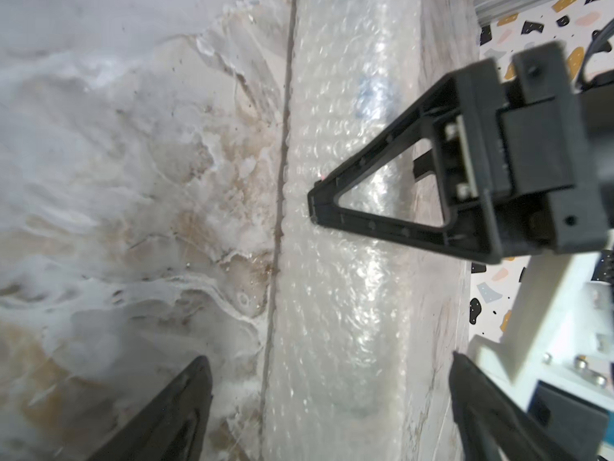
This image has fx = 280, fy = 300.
Q1. how much left or right till im lined up with the bubble wrap seen at (339, 369)
A1. right: 0.003 m

Q2. How far ahead of the fingertips, in the direction they point, is the bubble wrap seen at (339, 369)?
A: 0.011 m
B: 0.024 m
A2. B

